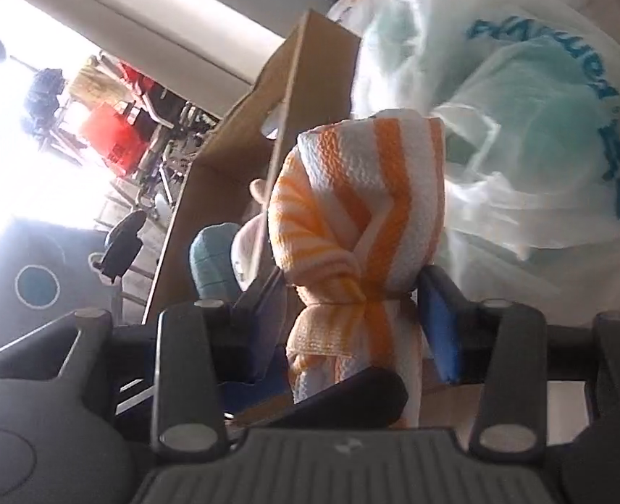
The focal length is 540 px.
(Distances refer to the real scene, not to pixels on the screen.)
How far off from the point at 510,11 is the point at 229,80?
2000mm

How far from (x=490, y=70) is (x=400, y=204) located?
0.559 feet

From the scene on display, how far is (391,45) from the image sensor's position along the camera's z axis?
317 mm

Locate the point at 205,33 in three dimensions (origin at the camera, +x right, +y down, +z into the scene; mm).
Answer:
(-427, -851, 1998)

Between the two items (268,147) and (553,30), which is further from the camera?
(268,147)

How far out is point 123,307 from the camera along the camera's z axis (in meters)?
2.967

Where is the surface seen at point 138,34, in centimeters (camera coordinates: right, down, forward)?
(-71.0, -85.4, 199.3)

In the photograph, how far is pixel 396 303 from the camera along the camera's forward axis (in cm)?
13.2

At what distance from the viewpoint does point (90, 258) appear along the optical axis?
289.5 centimetres

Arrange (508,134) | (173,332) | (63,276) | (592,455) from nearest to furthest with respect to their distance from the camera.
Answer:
1. (592,455)
2. (173,332)
3. (508,134)
4. (63,276)

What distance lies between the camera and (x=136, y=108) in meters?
2.749

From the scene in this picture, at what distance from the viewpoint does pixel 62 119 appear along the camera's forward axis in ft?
10.318

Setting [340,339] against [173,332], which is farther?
[340,339]

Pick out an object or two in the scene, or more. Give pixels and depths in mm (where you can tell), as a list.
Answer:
- box (284, 88)
- towel (363, 175): 126 mm

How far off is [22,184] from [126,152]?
927mm

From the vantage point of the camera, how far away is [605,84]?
0.232 m

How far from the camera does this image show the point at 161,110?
95.30 inches

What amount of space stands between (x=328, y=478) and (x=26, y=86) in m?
3.661
